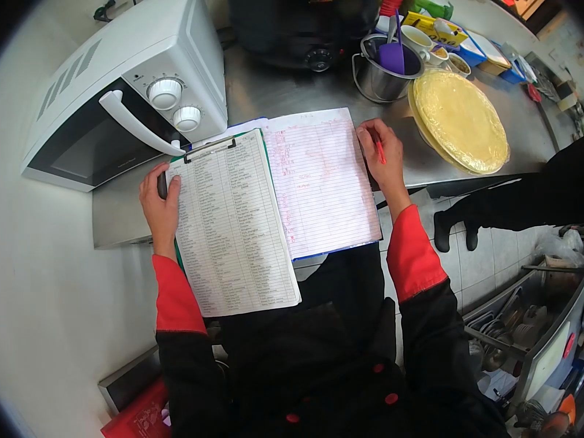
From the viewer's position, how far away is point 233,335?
471 mm

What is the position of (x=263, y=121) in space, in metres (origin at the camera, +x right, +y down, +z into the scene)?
(-0.056, -0.188, 0.403)

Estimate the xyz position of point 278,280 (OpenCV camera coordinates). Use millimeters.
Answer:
(-24, 108, 389)

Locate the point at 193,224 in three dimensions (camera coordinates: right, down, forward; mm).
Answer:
(-191, 9, 404)

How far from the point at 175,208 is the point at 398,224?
15.67 inches

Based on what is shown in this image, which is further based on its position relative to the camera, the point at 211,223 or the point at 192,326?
the point at 211,223

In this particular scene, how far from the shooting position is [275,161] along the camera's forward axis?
40.3cm

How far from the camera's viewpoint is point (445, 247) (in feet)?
3.755

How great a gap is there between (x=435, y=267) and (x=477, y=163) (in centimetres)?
20.0

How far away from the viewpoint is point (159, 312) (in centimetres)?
33.4

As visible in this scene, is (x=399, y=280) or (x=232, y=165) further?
(x=232, y=165)

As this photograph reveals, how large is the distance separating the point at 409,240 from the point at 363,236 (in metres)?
0.090

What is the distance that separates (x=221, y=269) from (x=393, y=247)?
315 millimetres

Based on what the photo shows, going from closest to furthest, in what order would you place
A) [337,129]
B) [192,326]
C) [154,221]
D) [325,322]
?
[192,326]
[154,221]
[337,129]
[325,322]

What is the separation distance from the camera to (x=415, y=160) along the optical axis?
424mm

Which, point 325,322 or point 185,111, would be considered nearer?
point 185,111

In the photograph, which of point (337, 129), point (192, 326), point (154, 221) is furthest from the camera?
point (337, 129)

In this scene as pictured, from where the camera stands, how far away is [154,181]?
365 mm

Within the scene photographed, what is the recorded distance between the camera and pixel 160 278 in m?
0.351

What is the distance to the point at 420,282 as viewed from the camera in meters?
0.308

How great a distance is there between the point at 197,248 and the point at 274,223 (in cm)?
15.9

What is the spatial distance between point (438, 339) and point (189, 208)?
49.5 cm

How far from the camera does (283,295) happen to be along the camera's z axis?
0.386 m
